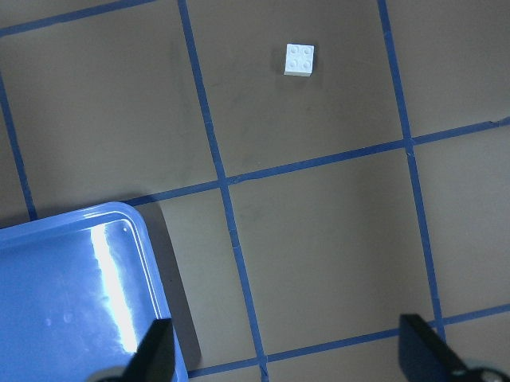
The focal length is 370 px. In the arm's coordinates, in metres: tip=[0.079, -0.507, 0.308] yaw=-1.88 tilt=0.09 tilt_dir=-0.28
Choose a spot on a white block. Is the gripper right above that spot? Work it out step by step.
White block: pixel (300, 55)
Where the gripper would land: (267, 231)
Offset right in the image: about 0.041 m
Offset up in the image: about 0.210 m
Image right, in the arm's axes = (cos(yaw), sin(yaw)) = (cos(-1.88), sin(-1.88)) = (-0.304, -0.953)
Image up, in the arm's axes = (-sin(yaw), cos(yaw)) = (0.953, -0.304)
Move = offset right * image right + offset up * image up = 0.041 * (-0.304, -0.953) + 0.210 * (0.953, -0.304) = (0.188, -0.103) m
New position = tip + move = (0.079, -0.507) + (0.188, -0.103) = (0.267, -0.610) m
Distance to move = sqrt(0.188^2 + (-0.103)^2) = 0.214 m
Lined up (within 0.02 m)? 0.214 >= 0.02, so no
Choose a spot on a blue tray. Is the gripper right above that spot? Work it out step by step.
Blue tray: pixel (82, 294)
Where the gripper would land: (267, 231)
Offset right in the image: about -0.241 m
Offset up in the image: about -0.078 m
Image right, in the arm's axes = (cos(yaw), sin(yaw)) = (cos(-1.88), sin(-1.88)) = (-0.304, -0.953)
Image up, in the arm's axes = (-sin(yaw), cos(yaw)) = (0.953, -0.304)
Move = offset right * image right + offset up * image up = -0.241 * (-0.304, -0.953) + (-0.078) * (0.953, -0.304) = (-0.001, 0.253) m
New position = tip + move = (0.079, -0.507) + (-0.001, 0.253) = (0.078, -0.254) m
Distance to move = sqrt((-0.001)^2 + 0.253^2) = 0.253 m
Lined up (within 0.02 m)? 0.253 >= 0.02, so no
